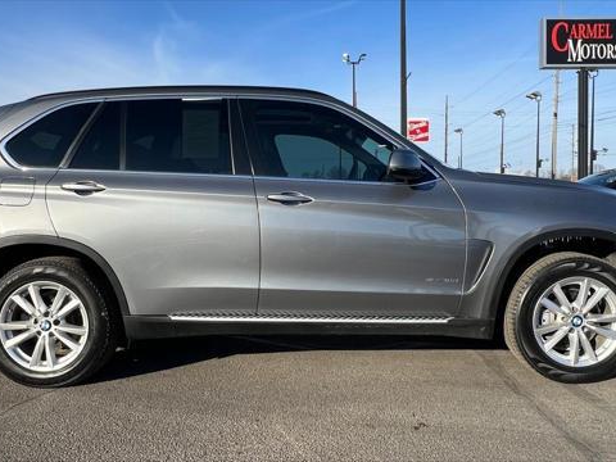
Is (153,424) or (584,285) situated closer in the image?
(153,424)

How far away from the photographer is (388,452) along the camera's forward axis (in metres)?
2.86

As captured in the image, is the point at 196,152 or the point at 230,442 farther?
the point at 196,152

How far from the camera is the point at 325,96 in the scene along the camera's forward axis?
3.89 meters

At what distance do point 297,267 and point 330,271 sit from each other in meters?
0.21

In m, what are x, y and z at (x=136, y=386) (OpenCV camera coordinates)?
(-1.10, 1.00, 3.68)

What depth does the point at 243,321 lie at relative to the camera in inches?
143

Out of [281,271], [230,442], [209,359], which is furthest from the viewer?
[209,359]

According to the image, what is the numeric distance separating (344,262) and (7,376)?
229 centimetres

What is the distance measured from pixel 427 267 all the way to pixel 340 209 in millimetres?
657

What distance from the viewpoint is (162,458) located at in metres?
2.78

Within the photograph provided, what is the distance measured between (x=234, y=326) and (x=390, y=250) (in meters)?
1.09

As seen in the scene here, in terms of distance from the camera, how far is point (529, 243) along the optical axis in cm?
369

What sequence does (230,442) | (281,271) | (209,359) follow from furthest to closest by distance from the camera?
(209,359)
(281,271)
(230,442)

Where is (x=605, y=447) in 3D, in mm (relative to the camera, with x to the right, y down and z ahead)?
(1489, 1084, 2945)

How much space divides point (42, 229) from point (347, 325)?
6.54 feet

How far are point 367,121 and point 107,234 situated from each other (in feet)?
5.98

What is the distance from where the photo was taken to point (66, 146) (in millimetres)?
3708

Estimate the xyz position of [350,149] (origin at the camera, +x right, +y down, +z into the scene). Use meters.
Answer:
(0.28, -0.54, 3.81)

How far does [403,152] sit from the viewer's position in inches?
141

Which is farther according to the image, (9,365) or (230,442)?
(9,365)

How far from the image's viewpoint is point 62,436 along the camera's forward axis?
299 centimetres

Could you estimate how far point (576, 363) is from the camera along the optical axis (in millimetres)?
3763
